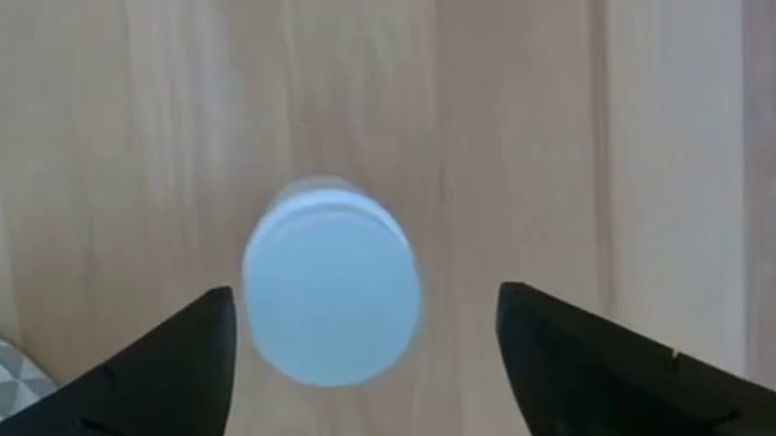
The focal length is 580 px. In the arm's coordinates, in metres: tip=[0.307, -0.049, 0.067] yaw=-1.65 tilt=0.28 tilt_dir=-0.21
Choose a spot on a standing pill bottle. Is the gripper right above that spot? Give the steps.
Standing pill bottle: at (330, 284)
Going straight down, the gripper lands at: (360, 298)
Gap right in the image ≈ -0.005 m
Gap up in the image ≈ 0.003 m
Image right, in the arm's axes = (cos(yaw), sin(yaw)) = (cos(-1.65), sin(-1.65)) = (-0.079, -0.997)
Image up, in the arm's axes = (-sin(yaw), cos(yaw)) = (0.997, -0.079)
Move = gap right × image right + gap up × image up = -0.005 × (-0.079, -0.997) + 0.003 × (0.997, -0.079) = (0.003, 0.005) m
New position = tip + move = (0.307, -0.049) + (0.003, 0.005) = (0.310, -0.044) m
Distance to move = √(0.003² + 0.005²) = 0.006 m
Lined up (within 0.02 m)? 0.006 < 0.02, so yes
